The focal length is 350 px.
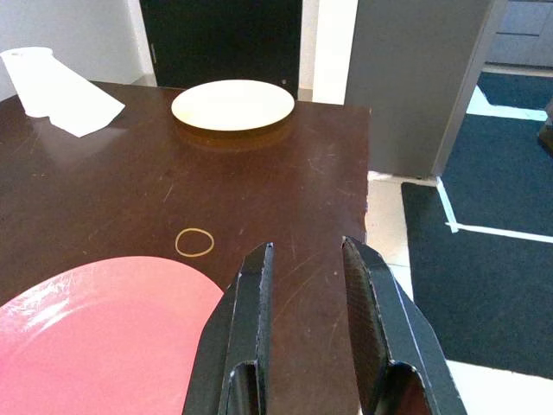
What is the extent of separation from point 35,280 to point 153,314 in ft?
0.42

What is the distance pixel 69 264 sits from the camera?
13.42 inches

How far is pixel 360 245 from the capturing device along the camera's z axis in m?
0.10

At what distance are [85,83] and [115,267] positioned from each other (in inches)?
15.87

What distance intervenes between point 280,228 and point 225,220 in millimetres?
62

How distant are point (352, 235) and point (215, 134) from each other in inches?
11.01

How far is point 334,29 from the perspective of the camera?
49.85 inches

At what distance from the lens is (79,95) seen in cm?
56.6

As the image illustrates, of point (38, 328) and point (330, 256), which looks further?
point (330, 256)

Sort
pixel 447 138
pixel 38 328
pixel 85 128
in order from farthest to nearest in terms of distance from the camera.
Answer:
pixel 447 138 > pixel 85 128 > pixel 38 328

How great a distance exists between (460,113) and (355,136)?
1058mm

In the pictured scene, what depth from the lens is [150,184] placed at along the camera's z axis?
1.479 ft

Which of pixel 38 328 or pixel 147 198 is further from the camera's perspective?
pixel 147 198

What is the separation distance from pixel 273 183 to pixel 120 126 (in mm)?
302

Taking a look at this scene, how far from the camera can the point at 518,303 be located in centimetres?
108.3

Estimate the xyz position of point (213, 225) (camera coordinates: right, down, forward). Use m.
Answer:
(-0.071, 0.020, 0.390)

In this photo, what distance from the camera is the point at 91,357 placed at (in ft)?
0.86

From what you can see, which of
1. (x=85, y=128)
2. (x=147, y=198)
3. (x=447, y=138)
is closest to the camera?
(x=147, y=198)

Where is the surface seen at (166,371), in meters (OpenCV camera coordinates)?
(-0.081, 0.119, 0.254)

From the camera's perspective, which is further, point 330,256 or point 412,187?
point 412,187

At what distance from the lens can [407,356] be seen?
6.4 centimetres

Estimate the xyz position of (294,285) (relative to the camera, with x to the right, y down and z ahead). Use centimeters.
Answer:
(1.5, 7.3, 32.7)

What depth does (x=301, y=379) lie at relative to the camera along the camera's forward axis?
26.0 centimetres
